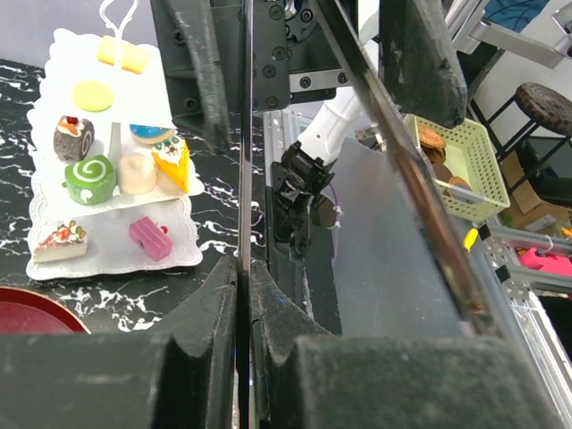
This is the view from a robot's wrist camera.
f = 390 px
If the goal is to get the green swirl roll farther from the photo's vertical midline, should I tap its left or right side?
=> right
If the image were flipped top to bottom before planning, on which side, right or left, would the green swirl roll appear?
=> left
